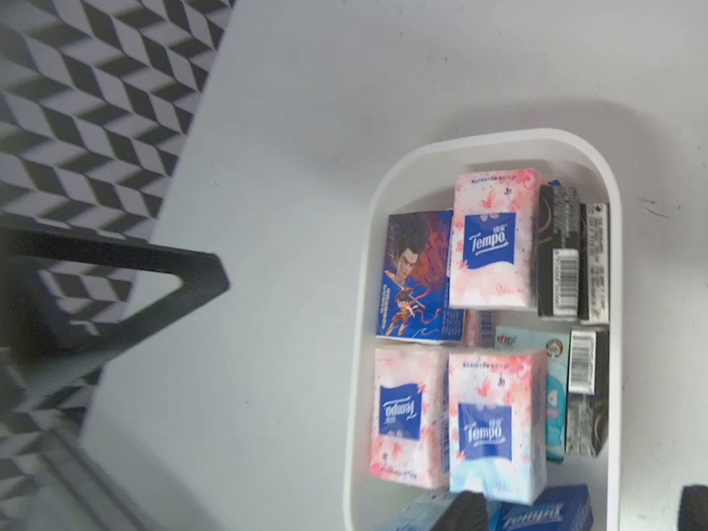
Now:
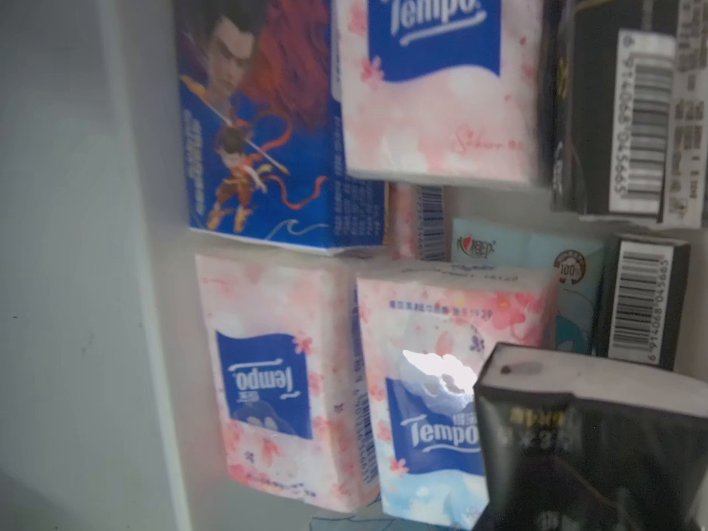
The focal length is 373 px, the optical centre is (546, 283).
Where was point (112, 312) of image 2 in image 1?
[290, 392]
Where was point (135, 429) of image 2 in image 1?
[285, 474]
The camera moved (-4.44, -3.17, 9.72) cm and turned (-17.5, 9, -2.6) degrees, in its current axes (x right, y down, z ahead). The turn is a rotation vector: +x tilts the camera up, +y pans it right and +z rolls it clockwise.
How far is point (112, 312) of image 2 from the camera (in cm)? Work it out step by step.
Same point in image 1: (290, 392)
Lens distortion: small
Without the rotation = (290, 392) rotated by (17.5, -9, 2.6) degrees = (203, 267)
Disparity in x = 203 − 112 = 91 px
Pixels from centre = 203 − 546 = -343 px
Depth = (focal length × move right − pixels from centre × move ahead) ÷ disparity = (373 × (-4.44) − (-343) × 9.72) ÷ 91 = (-1656.12 − (-3333.96)) ÷ 91 = 1677.84 ÷ 91 = 18.4 cm
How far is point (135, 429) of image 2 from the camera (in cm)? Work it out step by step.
Same point in image 1: (285, 474)
Lens distortion: small, but non-square pixels can throw off triangulation
Depth by eye ≈ 20.7 cm
